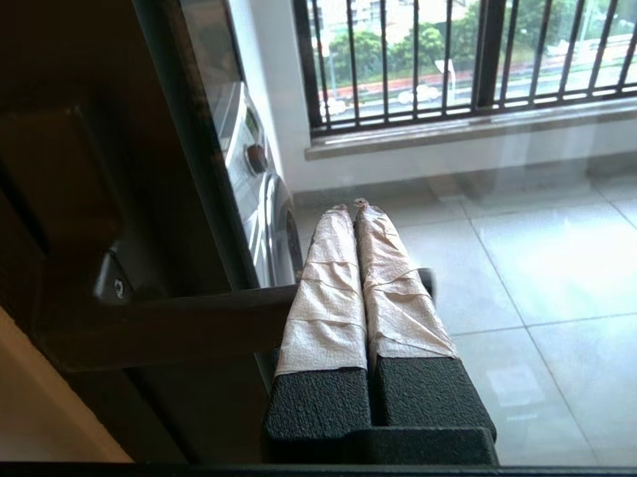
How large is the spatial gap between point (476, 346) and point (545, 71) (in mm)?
1611

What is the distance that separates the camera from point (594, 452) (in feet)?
3.706

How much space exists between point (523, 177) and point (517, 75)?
21.97 inches

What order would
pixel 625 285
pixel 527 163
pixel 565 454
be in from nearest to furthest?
pixel 565 454 < pixel 625 285 < pixel 527 163

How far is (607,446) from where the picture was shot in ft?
3.753

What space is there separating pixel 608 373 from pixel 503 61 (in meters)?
1.594

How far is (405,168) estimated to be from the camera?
7.277 feet

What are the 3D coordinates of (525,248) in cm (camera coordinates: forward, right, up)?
(178.0, 85.1, -4.4)

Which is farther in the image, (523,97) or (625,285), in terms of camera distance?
(523,97)

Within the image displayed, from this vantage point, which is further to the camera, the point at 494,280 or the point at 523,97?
the point at 523,97

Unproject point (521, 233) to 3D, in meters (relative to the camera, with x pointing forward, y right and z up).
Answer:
(1.846, 0.868, 0.019)

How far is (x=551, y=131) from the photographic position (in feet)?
6.884

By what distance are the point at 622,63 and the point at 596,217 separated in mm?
956

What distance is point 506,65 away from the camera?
2.224m

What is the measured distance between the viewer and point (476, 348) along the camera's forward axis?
1412mm

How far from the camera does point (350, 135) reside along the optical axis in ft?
7.420

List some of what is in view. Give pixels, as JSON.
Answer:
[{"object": "black handle", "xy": [188, 318]}]

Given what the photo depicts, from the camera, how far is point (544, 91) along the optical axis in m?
2.306
